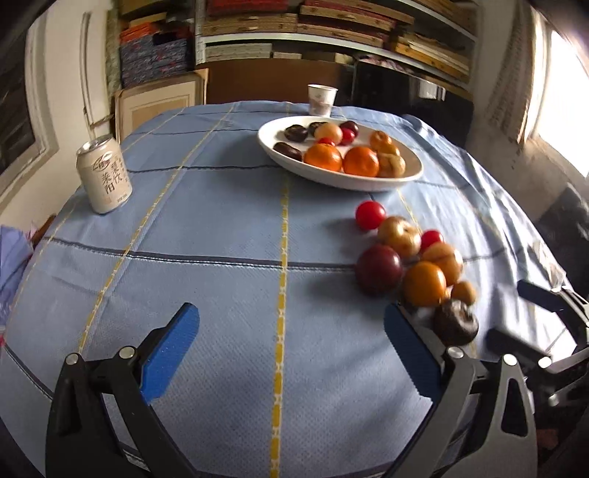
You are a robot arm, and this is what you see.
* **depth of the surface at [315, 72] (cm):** 105.6
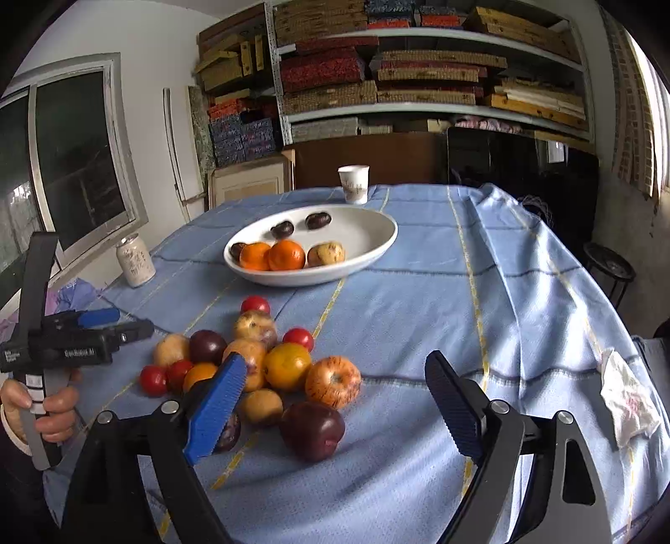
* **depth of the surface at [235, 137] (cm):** 146.6
